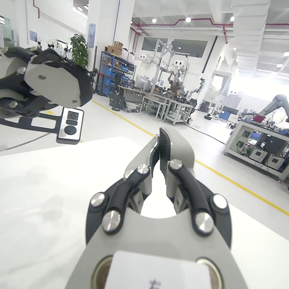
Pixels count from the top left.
Between the table @ (27, 178) and the spot at (117, 258), which is nearer the lens?
The spot at (117, 258).
Between the spot at (216, 152) and the spot at (278, 82), which is nearer the lens?
The spot at (216, 152).
Between the spot at (86, 275) and the spot at (247, 101), which is nearer the lens?
The spot at (86, 275).
Between the spot at (200, 211) and the spot at (76, 55), which is nearer the lens?
The spot at (200, 211).
distance the spot at (117, 258) and the table @ (27, 178)
(Unit: centimetres)
Approx. 50 cm.
Q: distance between the spot at (216, 152) and the spot at (76, 55) (centimetres)?
Approx. 596 cm.
